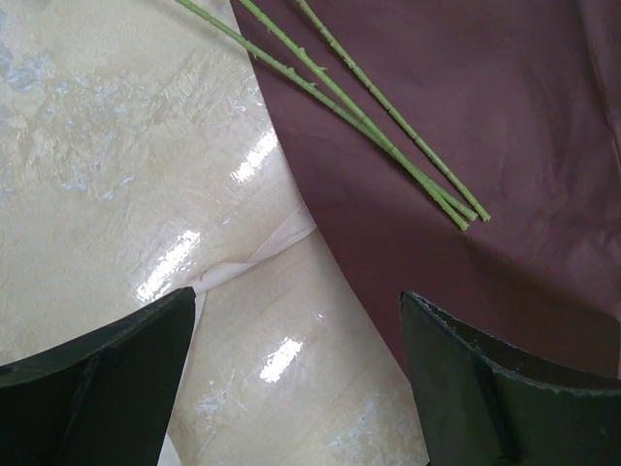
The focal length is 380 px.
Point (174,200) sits 272 mm from the camera.
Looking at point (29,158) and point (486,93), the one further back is point (486,93).
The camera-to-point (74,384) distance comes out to 73 mm.
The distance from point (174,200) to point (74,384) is 214 mm.
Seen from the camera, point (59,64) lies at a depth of 257 mm.
